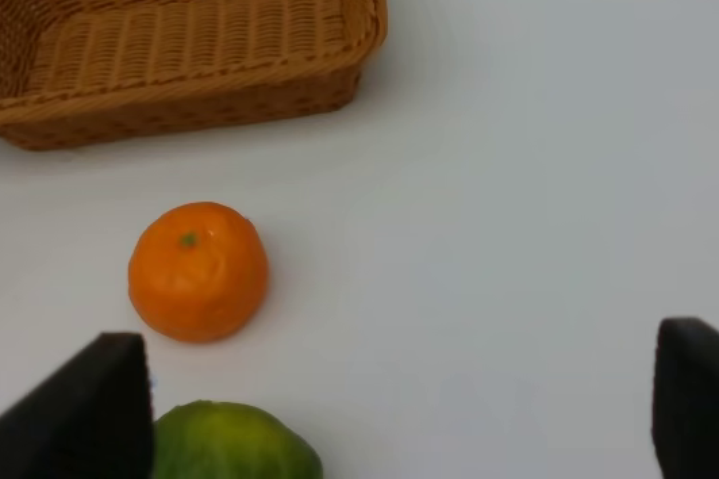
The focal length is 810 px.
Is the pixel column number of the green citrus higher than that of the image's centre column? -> no
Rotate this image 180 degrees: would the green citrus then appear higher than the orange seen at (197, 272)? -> yes
